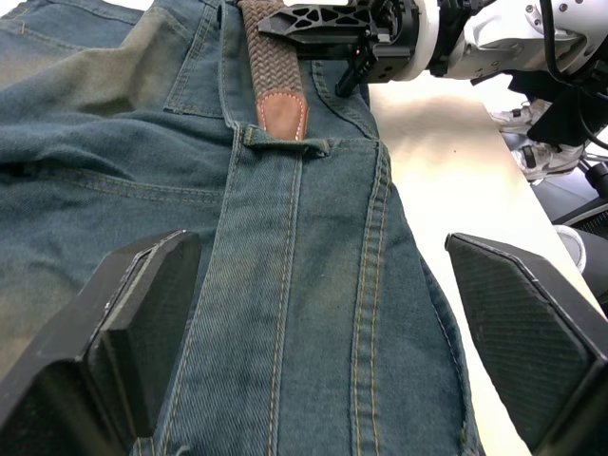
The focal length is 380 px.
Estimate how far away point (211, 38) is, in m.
0.26
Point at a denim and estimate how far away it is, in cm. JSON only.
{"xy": [321, 347], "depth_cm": 16.7}
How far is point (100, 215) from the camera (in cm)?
16.7
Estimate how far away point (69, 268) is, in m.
0.15
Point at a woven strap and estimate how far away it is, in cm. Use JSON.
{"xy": [281, 104], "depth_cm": 22.9}
